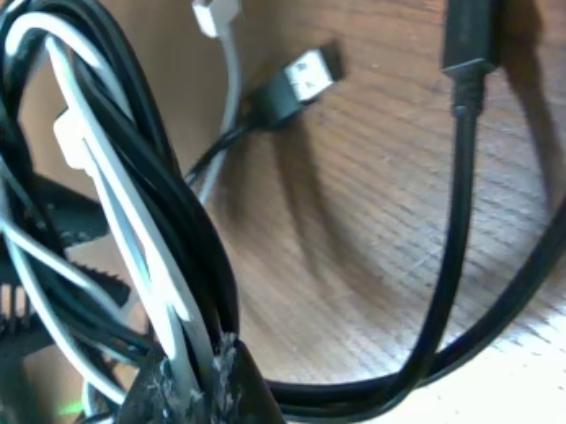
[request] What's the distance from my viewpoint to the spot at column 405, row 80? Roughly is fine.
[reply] 6 inches.
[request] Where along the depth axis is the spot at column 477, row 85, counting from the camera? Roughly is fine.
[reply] 5 inches.
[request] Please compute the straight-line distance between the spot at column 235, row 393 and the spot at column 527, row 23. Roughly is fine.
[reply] 4 inches.
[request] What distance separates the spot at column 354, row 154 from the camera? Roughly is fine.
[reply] 6 inches.
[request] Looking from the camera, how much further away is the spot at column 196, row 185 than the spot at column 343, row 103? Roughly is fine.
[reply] 2 inches.
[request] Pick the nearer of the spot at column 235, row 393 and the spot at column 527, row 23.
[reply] The spot at column 235, row 393.
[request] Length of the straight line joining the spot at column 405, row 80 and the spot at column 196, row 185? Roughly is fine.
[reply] 4 inches.
